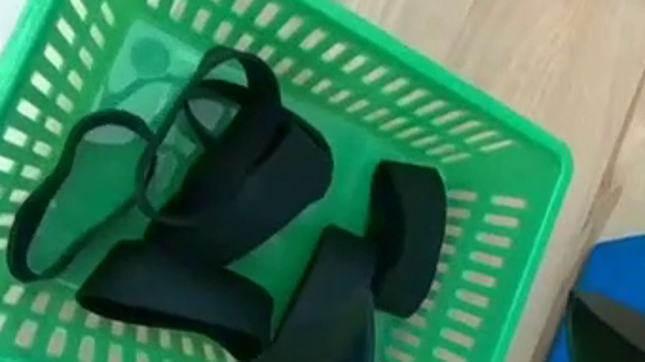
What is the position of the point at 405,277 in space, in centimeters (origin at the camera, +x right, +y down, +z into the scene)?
(2.8, 3.3, 20.6)

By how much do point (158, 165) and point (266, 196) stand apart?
4.0 cm

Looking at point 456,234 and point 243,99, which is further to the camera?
point 456,234

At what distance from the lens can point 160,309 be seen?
0.588 feet

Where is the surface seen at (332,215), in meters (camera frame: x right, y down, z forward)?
(0.004, 0.012, 0.222)

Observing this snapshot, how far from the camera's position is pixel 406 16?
9.23 inches

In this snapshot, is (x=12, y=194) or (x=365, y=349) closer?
(x=365, y=349)

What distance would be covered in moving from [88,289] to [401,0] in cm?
14.6

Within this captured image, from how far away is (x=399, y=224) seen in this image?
205mm

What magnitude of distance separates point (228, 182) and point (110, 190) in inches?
1.71

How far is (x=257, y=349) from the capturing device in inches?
7.48

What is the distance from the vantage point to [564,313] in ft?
0.85

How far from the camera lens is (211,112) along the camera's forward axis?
0.20 metres

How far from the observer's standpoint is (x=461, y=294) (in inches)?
8.02

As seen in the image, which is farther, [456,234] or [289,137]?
[456,234]

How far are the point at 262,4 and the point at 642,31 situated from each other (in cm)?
19.5

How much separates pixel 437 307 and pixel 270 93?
9.3 centimetres

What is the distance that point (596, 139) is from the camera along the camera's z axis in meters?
0.26

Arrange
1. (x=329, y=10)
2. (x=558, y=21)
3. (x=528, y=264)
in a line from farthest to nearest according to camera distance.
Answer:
(x=558, y=21) > (x=528, y=264) > (x=329, y=10)

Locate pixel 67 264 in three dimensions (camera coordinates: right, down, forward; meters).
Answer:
(-0.073, 0.025, 0.189)

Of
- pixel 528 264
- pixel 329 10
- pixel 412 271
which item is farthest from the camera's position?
pixel 412 271

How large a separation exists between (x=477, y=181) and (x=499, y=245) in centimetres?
2.9

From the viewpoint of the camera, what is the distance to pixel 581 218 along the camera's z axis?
0.858ft
